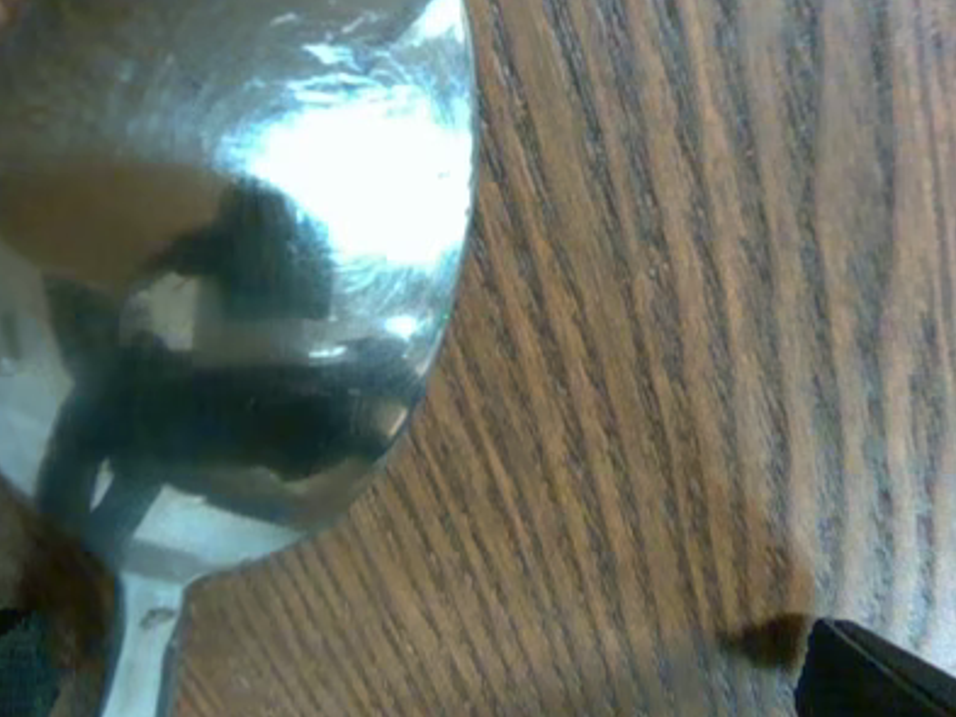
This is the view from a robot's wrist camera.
The gap from the gripper tips to the spoon @ [217, 156] is around 2.4 in.
